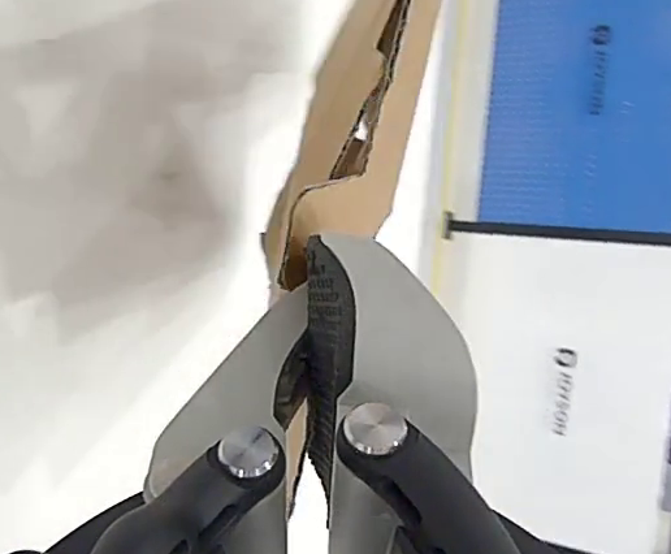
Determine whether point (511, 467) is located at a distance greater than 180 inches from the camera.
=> No.
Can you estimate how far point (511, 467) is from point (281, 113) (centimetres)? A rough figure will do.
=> Approx. 295 centimetres.
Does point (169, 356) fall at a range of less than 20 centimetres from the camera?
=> No.
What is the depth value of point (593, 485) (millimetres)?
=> Approx. 2779 millimetres.
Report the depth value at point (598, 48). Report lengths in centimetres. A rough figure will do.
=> Approx. 269 centimetres.
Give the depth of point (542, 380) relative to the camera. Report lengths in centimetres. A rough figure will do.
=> Approx. 291 centimetres.
